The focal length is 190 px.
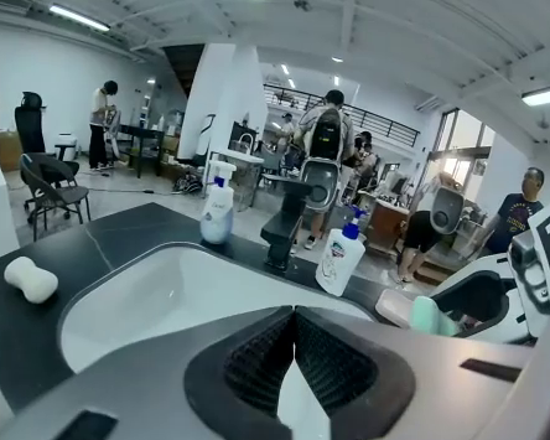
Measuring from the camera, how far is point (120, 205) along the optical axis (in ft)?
6.289

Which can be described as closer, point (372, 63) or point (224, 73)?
point (372, 63)

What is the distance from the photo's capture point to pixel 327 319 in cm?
8.7

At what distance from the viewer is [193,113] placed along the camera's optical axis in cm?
308.5

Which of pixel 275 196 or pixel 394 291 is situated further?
pixel 275 196

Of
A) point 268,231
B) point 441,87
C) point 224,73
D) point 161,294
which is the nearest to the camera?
point 268,231

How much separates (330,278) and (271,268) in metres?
0.119

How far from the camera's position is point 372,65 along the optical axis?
6.861 feet

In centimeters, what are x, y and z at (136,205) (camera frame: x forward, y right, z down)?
(203.6, -169.0, -17.2)

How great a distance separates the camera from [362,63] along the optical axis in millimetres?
2130

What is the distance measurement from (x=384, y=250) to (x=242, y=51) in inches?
151.01

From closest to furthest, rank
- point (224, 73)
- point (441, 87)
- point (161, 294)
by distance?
point (161, 294) → point (441, 87) → point (224, 73)

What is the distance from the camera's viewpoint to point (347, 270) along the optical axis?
1.035 feet

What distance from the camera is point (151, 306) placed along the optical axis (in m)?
0.301

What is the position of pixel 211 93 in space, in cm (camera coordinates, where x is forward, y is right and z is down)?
(303.4, -123.0, -234.4)

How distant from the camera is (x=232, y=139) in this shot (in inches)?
120.71

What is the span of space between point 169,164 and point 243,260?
3.548 m

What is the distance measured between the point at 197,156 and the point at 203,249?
11.770 feet

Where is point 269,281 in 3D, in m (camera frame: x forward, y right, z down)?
(0.361, -0.012, 0.122)

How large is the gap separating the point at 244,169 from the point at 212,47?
2.387 meters

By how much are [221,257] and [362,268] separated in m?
2.083

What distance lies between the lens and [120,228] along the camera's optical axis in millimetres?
346

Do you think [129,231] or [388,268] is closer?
[129,231]
